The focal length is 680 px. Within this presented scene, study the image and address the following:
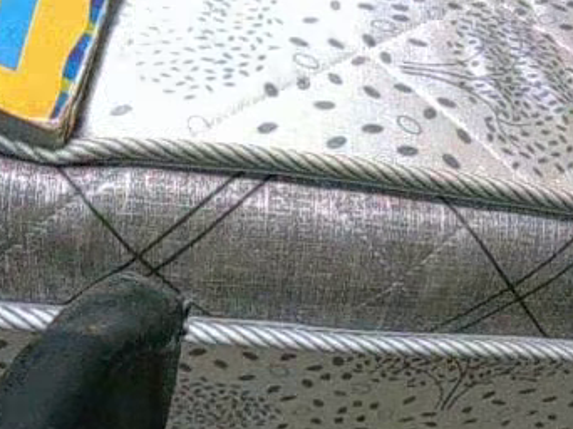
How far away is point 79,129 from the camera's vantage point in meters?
0.257

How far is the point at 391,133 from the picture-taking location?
283mm

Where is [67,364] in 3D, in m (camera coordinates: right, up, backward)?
(-0.022, -0.015, -0.069)

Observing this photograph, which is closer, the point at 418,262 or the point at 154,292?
the point at 154,292

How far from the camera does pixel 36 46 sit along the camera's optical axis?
26.4 centimetres

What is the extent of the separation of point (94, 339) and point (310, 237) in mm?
188

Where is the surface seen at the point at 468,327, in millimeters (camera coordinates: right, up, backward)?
(78, -49, -285)

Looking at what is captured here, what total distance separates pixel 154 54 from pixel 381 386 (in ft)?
0.578

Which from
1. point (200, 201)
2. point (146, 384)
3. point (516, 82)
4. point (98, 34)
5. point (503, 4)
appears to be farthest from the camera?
point (503, 4)

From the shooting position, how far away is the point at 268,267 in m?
0.264

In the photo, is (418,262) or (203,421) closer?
(418,262)

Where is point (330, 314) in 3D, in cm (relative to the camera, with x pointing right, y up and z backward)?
(1.8, -4.1, -27.7)

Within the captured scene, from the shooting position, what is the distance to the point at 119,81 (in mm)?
276

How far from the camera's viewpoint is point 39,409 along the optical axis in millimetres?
63

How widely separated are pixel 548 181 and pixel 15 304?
21.9 cm

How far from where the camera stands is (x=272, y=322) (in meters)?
0.278

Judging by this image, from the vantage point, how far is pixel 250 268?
0.866 feet

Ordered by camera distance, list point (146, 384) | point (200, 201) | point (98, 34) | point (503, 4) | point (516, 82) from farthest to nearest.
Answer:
point (503, 4), point (516, 82), point (98, 34), point (200, 201), point (146, 384)

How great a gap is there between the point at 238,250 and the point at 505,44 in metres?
0.180

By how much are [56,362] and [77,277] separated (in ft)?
0.664

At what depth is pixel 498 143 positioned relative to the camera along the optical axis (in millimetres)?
290

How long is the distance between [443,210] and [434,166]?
2.0cm

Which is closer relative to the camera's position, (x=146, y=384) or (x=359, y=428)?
(x=146, y=384)
